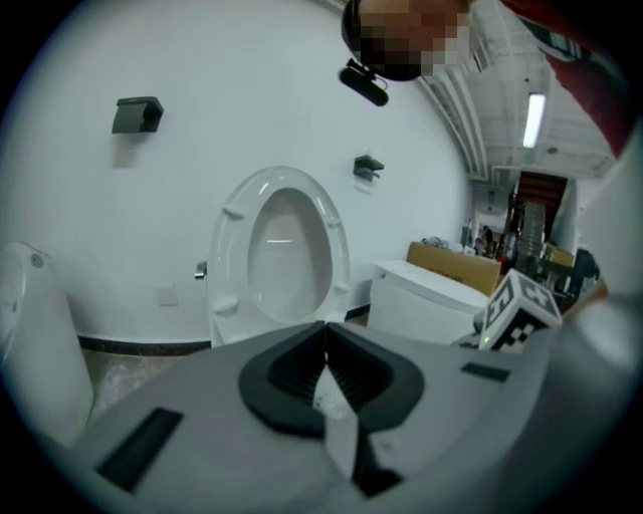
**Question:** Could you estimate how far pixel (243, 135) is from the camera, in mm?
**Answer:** Somewhere near 468 millimeters.

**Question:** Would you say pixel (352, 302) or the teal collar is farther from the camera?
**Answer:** I can't find the teal collar in this picture.

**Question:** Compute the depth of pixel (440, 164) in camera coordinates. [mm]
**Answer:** The camera is 1361 millimeters from pixel (440, 164).

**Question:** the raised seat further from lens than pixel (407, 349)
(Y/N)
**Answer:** Y.

